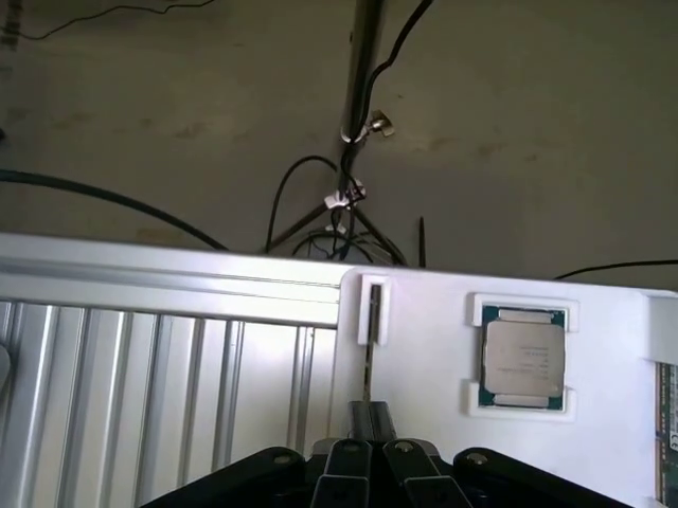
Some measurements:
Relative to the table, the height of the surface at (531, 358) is 1 inch.
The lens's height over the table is 9 inches.
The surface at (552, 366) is 1 inch above the table.
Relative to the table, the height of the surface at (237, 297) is 0 inches.
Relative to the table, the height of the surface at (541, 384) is 1 inch.
